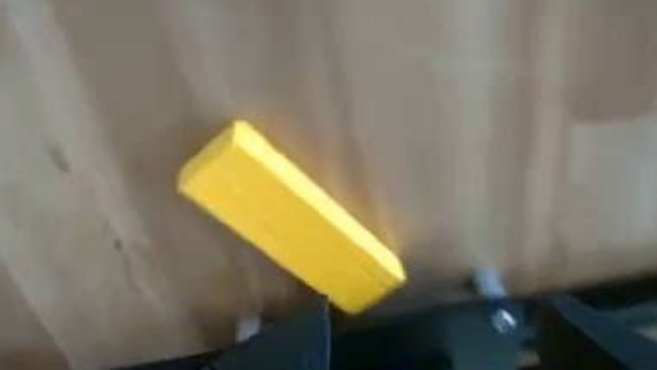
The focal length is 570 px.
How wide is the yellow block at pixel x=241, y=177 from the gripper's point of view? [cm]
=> 3.2 centimeters
